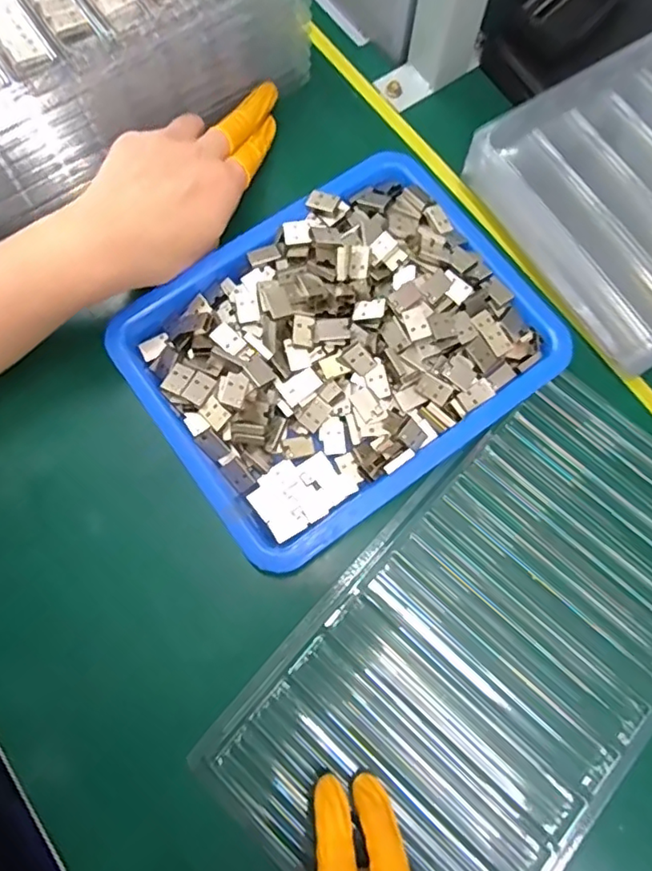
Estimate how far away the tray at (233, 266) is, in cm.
32.6
